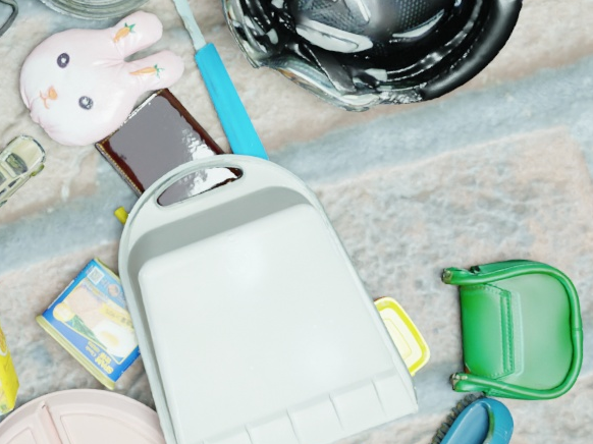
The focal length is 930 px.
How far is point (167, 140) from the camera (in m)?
0.927
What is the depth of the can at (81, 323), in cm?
90.5
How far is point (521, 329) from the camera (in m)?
0.858
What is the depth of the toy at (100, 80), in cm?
92.7
